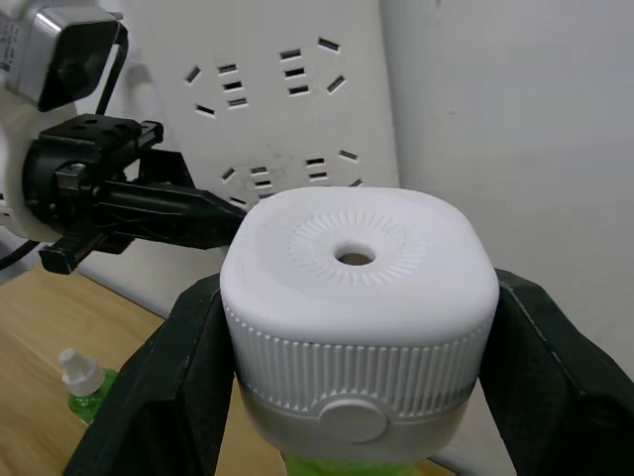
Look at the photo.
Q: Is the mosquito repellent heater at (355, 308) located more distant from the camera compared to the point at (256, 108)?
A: No
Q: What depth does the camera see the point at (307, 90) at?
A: Roughly 14.5 cm from the viewpoint.
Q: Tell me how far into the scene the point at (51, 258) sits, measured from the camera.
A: 15.2 cm.
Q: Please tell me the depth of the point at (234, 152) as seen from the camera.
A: The depth is 15.8 cm.
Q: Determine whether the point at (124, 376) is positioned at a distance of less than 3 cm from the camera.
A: No
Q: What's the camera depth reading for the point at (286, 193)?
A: Roughly 10.3 cm.
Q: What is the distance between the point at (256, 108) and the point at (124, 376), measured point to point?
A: About 11.3 cm, straight-line.
